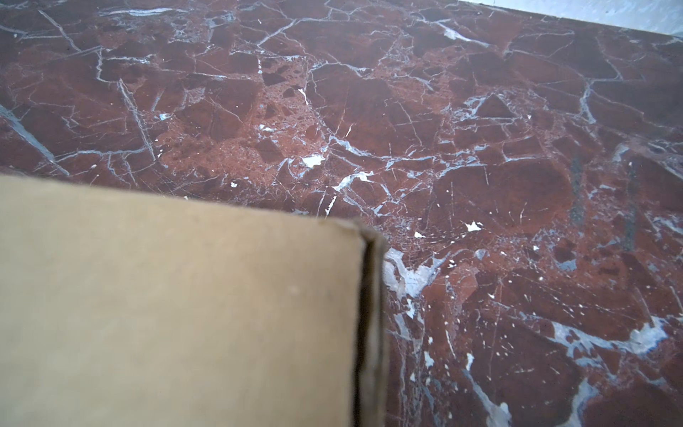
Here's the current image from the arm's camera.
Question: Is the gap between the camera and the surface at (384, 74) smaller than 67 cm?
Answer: yes

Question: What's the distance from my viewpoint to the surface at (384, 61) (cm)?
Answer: around 31.6 cm

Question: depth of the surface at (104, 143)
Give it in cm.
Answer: around 24.5 cm

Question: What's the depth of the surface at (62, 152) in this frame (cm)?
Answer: around 23.9 cm

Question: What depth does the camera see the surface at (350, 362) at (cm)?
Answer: around 10.9 cm

